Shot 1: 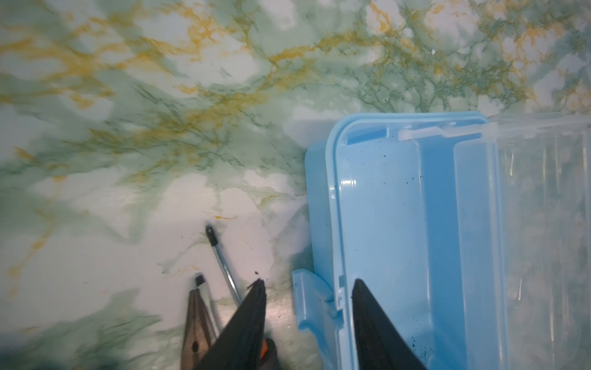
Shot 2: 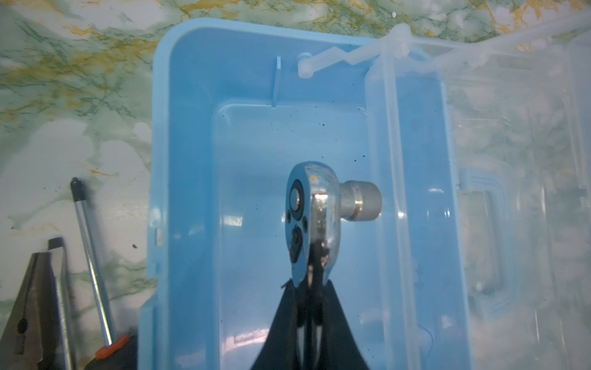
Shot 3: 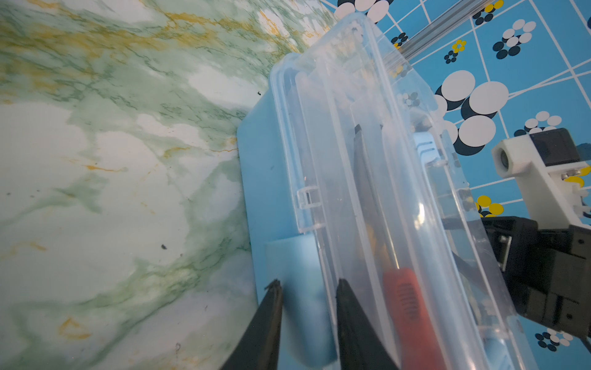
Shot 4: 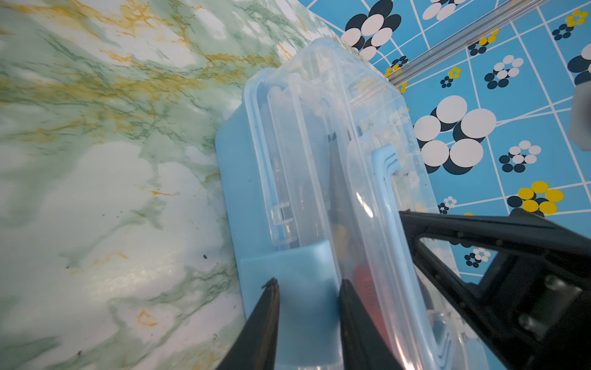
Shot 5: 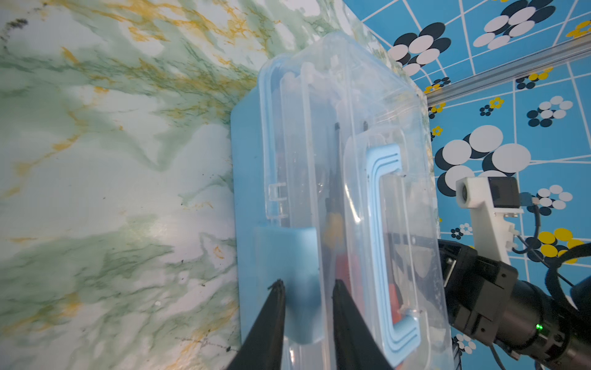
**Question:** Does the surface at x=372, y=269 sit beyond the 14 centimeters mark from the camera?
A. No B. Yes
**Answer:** A. No

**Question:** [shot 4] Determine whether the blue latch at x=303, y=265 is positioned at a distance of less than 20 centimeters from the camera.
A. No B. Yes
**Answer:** B. Yes

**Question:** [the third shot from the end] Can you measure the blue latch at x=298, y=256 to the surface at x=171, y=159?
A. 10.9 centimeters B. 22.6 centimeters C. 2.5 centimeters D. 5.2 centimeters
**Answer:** A. 10.9 centimeters

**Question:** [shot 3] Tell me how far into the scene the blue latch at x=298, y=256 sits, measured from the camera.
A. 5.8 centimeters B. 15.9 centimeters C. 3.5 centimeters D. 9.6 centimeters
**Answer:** D. 9.6 centimeters

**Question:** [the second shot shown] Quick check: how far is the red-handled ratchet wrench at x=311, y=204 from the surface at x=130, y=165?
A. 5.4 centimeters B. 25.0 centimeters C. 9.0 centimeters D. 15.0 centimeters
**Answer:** D. 15.0 centimeters

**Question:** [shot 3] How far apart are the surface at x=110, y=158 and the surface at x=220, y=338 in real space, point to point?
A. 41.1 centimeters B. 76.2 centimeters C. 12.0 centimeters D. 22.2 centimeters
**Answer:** C. 12.0 centimeters

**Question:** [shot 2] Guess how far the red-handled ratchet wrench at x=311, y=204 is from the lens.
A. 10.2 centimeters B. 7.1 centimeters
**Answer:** B. 7.1 centimeters

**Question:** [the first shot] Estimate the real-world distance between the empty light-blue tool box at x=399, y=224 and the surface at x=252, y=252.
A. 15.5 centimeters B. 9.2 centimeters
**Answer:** A. 15.5 centimeters

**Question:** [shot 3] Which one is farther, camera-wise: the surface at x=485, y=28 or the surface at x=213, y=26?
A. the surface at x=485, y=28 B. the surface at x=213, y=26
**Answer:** A. the surface at x=485, y=28

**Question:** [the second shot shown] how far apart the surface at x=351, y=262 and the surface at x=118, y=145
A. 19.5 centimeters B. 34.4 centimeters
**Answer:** A. 19.5 centimeters

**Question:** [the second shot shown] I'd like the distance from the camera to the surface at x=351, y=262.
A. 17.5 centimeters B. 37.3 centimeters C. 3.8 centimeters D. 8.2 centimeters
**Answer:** A. 17.5 centimeters

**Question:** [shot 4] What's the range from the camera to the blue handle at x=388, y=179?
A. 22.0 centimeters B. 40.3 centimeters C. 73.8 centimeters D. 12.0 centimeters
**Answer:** D. 12.0 centimeters

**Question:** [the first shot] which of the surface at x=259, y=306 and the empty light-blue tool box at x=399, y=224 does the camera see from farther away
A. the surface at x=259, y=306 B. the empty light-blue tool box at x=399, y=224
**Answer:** B. the empty light-blue tool box at x=399, y=224

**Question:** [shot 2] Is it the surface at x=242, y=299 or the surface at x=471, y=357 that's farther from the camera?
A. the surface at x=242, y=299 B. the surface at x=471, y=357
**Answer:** A. the surface at x=242, y=299

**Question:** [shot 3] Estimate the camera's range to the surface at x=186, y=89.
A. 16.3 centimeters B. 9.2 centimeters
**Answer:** A. 16.3 centimeters

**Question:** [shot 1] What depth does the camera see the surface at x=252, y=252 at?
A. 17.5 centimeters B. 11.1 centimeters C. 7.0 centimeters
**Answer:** A. 17.5 centimeters

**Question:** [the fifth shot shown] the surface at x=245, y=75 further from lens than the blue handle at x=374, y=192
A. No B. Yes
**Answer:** B. Yes

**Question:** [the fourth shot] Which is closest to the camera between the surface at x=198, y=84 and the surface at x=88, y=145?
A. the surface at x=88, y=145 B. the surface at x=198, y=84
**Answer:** A. the surface at x=88, y=145

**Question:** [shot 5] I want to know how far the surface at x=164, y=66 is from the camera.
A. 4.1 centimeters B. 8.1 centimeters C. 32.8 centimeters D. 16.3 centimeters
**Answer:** D. 16.3 centimeters

